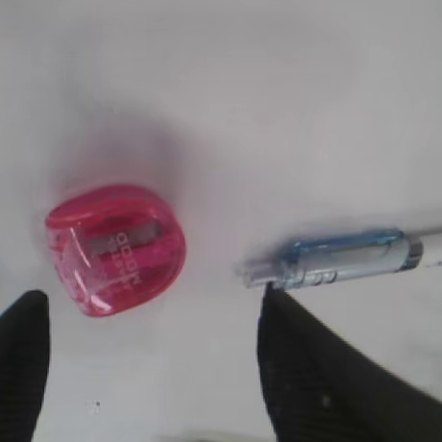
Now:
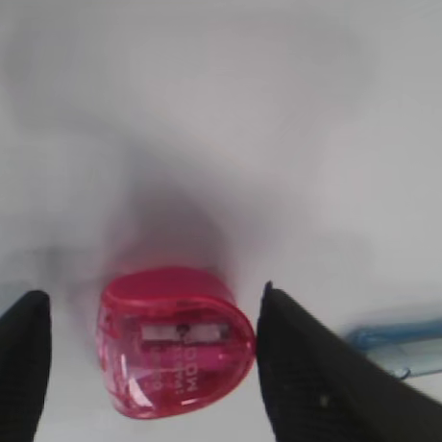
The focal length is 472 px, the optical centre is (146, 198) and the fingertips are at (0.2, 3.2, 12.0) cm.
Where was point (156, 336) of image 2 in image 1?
[100, 244]
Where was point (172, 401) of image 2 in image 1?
[123, 297]
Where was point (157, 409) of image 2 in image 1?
[112, 306]
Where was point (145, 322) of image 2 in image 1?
[90, 232]
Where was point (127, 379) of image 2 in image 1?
[83, 285]
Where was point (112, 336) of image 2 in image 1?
[65, 252]
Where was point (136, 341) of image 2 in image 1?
[85, 250]
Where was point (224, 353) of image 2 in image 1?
[160, 247]
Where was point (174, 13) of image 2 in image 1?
out of view
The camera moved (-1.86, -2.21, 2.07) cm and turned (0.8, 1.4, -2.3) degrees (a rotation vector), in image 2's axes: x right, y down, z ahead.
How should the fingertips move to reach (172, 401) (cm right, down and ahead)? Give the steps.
Match in image 1: (123, 297)
Lens distortion: small
Without the rotation = (123, 297) rotated by (-0.8, -1.4, 2.3) degrees = (107, 303)
Disparity in y = 303 − 401 = -98 px
Pixels from centre = 303 − 198 = 105 px
Depth = (focal length × move down − pixels from centre × move ahead) ÷ disparity = (472 × (-2.21) − 105 × 2.07) ÷ (-98) = (-1043.12 − 217.35) ÷ (-98) = -1260.47 ÷ (-98) = 12.9 cm
Right of the camera = (x − centre x) × depth ÷ focal length = (172 − 146) × 12.9 ÷ 472 = 0.7 cm
Down from the camera = (y − centre y) × depth ÷ focal length = (401 − 198) × 12.9 ÷ 472 = 5.5 cm
From the fingertips = (right, down, depth) − fingertips = (0.7, 5.5, 12.9) − (0.2, 3.2, 12.0) = (0.5, 2.3, 0.9) cm
If I closed now, would that point be between the fingertips? no
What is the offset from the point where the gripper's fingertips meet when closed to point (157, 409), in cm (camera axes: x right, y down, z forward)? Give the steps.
Match in image 1: (112, 306)
Lens distortion: small
Without the rotation = (112, 306) rotated by (-0.8, -1.4, 2.3) degrees = (96, 312)
Disparity in y = 312 − 409 = -97 px
Pixels from centre = 312 − 198 = 114 px
Depth = (focal length × move down − pixels from centre × move ahead) ÷ disparity = (472 × (-2.21) − 114 × 2.07) ÷ (-97) = (-1043.12 − 235.98) ÷ (-97) = -1279.1 ÷ (-97) = 13.2 cm
Right of the camera = (x − centre x) × depth ÷ focal length = (157 − 146) × 13.2 ÷ 472 = 0.3 cm
Down from the camera = (y − centre y) × depth ÷ focal length = (409 − 198) × 13.2 ÷ 472 = 5.9 cm
From the fingertips = (right, down, depth) − fingertips = (0.3, 5.9, 13.2) − (0.2, 3.2, 12.0) = (0.1, 2.7, 1.2) cm
If I closed now, would that point be between the fingertips? no
